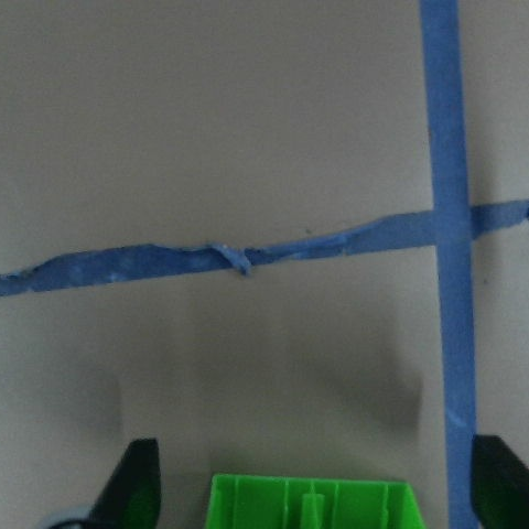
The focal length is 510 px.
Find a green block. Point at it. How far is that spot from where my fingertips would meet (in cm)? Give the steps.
Where the fingertips would meet: pixel (313, 452), depth ≈ 16.0 cm
Green block: pixel (246, 501), depth ≈ 15.7 cm
Forward = object depth - fingertip depth = 15.7 - 16.0 = -0.3 cm
Right of the fingertips ≈ -2.1 cm
Down from the fingertips ≈ 1.4 cm
Distance = sqrt(forward^2 + right^2 + down^2) = sqrt((-0.3)^2 + (-2.1)^2 + 1.4^2) = 2.5 cm
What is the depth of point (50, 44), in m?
0.132
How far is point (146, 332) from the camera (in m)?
0.151
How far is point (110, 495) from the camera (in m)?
0.114
